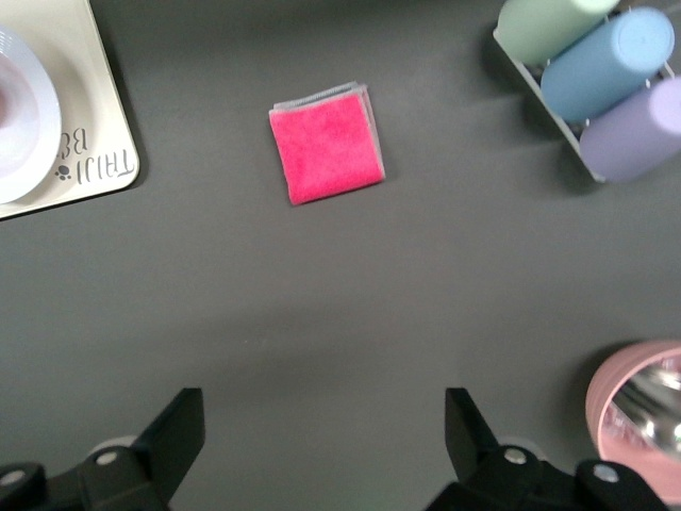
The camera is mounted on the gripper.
Operator: The spot at (96,84) — depth in centimetres?
Robot: Depth: 50.7 centimetres.
Operator: How far away does the spot at (241,163) sit from the point where this was shot in centimetres?
Robot: 52.0 centimetres, roughly.
Operator: Is the spot at (150,437) set back farther from the camera than the spot at (534,435)? Answer yes or no.
Robot: no
Operator: i need the depth for the spot at (609,261)
In centimetres, please.
Robot: Approximately 52.1 centimetres.
Operator: need distance the spot at (241,163) to the spot at (96,84)
In centimetres, please.
Robot: 20.3 centimetres or so.
Operator: In the actual world, the spot at (609,261) is how far from the spot at (534,435) in centimetres?
Robot: 26.0 centimetres or so.
Operator: Estimate the camera's range to the spot at (629,451). In centimetres, please.
Robot: I'd say 53.9 centimetres.
Operator: Give the 3D distance separating the spot at (150,437) and the spot at (629,451). In centimetres, please.
Robot: About 63.8 centimetres.
